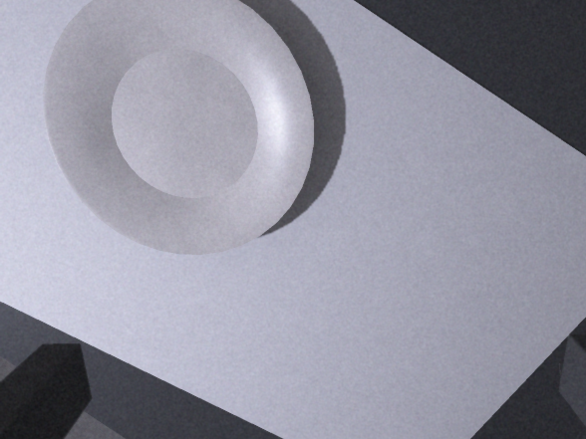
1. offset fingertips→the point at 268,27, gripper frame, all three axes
2.9 cm to the left / 7.9 cm up / 20.9 cm forward
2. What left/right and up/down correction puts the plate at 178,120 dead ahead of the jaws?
8.9 cm to the left / 2.7 cm up
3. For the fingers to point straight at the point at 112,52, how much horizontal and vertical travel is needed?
12.3 cm to the left / 6.7 cm up
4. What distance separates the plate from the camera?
30.1 cm
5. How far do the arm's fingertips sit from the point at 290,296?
25.2 cm
